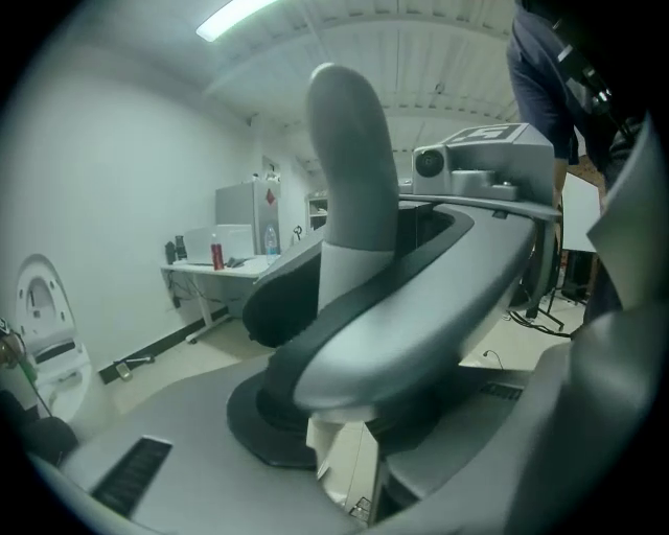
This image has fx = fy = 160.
Of point (249, 256) and point (232, 216), which is a longer way from the camera?
Point (232, 216) is the farther one.
depth of point (199, 164)
Maybe 1.24 m.
Estimate depth: point (244, 231).
Roughly 1.03 m from the viewpoint.
I want the one farther from the camera, point (399, 130) or point (318, 195).
Point (318, 195) sits farther back.
distance camera point (278, 238)
Approximately 1.95 m.
